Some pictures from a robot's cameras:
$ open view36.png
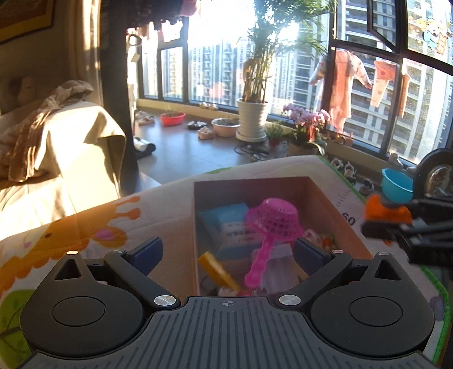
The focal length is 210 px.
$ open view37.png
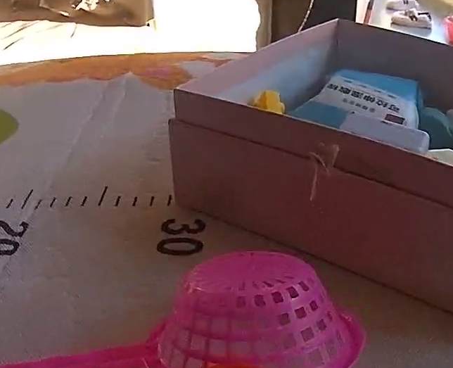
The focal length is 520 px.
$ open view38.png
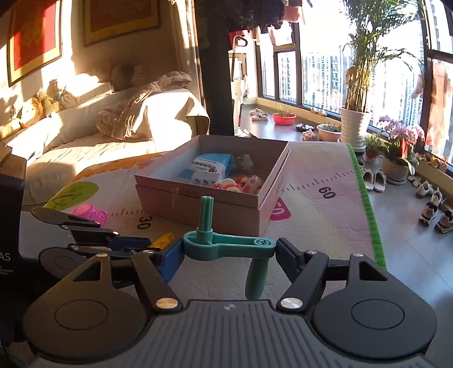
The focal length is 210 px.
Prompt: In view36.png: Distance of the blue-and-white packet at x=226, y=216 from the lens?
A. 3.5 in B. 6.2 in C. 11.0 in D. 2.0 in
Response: C.

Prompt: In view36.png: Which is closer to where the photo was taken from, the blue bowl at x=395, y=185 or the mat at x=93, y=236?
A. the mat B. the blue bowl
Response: A.

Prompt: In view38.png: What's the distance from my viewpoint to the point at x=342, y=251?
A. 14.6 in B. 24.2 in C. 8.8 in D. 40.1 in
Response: C.

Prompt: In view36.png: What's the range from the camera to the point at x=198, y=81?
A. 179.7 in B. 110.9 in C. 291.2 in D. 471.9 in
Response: B.

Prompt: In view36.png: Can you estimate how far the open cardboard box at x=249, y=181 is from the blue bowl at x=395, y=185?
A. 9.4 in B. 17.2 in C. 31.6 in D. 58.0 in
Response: D.

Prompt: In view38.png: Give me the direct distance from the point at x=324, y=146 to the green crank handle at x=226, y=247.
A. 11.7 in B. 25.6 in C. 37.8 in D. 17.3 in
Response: D.

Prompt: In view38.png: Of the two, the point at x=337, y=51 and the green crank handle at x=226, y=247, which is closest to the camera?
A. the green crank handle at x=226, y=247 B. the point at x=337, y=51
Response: A.

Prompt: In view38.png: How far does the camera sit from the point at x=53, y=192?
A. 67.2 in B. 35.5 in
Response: B.

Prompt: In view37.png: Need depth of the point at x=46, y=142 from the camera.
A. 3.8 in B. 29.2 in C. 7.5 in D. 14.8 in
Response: D.

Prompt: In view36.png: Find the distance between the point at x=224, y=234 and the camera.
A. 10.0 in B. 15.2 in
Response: A.

